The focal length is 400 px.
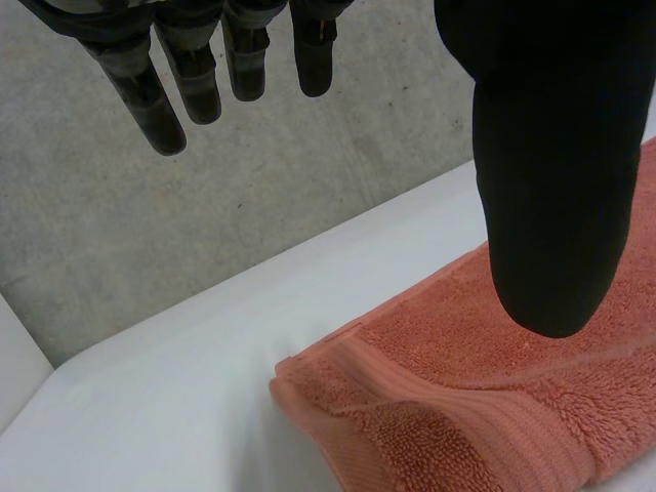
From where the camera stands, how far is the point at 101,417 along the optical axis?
38.2cm

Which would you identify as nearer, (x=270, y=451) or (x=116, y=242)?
(x=270, y=451)

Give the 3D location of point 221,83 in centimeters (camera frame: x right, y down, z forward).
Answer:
(-16.4, -25.4, 61.3)

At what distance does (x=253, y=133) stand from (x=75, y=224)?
0.979ft

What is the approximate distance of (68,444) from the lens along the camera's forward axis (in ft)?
1.182

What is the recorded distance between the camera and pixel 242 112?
629 mm

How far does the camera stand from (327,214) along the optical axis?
2.282 ft

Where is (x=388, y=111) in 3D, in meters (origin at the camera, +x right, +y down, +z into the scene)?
(0.104, -0.240, 0.697)

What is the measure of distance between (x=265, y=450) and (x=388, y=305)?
0.153m

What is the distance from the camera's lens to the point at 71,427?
38.8cm

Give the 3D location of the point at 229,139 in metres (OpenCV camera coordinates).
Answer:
(-0.157, -0.172, 0.630)

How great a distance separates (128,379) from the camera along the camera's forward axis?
1.445 feet

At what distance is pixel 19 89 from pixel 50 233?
0.198m

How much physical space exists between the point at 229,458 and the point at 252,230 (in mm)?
445

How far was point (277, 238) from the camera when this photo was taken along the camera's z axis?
67.8cm

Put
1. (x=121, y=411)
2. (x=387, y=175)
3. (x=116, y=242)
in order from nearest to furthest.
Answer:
(x=121, y=411) < (x=116, y=242) < (x=387, y=175)

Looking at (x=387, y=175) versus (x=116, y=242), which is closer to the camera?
(x=116, y=242)

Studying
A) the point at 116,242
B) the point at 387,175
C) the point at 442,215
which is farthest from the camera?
the point at 387,175

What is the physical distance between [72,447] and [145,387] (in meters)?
0.075

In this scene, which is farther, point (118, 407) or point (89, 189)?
point (89, 189)

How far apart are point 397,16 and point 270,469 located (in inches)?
27.51

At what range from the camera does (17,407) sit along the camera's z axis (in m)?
0.488

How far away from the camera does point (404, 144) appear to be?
2.347 ft
